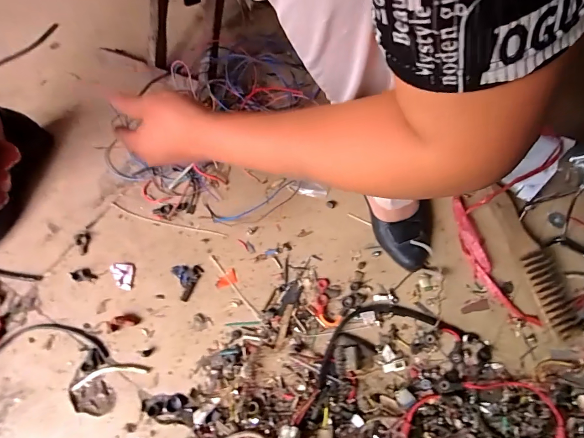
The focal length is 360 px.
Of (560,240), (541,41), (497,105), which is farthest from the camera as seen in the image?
(560,240)

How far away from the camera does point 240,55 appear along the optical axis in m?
0.636

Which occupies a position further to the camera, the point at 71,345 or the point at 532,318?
the point at 71,345

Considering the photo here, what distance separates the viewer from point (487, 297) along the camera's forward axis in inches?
19.27

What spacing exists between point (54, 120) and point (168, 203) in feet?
0.897

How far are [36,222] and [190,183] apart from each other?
0.234 m

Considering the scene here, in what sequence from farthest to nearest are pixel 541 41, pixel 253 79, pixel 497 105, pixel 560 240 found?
pixel 253 79 → pixel 560 240 → pixel 497 105 → pixel 541 41

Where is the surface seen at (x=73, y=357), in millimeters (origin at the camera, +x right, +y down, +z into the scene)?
(-288, 186, 510)

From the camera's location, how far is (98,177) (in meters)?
0.619

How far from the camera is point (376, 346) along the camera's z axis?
47.7cm

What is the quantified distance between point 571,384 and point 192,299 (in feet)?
1.745

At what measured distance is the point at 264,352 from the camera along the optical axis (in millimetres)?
487

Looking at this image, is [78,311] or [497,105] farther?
[78,311]

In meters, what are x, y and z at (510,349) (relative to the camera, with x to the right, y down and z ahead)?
(0.307, 0.183, 0.465)

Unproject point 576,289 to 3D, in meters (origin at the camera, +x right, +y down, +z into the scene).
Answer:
(0.426, 0.106, 0.485)

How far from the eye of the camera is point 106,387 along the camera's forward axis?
49.6cm

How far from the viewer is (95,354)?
0.508 m

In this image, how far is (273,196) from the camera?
58.0 cm

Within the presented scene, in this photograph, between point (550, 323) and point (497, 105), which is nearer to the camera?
point (497, 105)

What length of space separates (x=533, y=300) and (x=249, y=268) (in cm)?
41.3

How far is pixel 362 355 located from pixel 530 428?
0.748ft

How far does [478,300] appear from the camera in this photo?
0.491m

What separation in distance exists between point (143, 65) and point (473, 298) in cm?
67.4
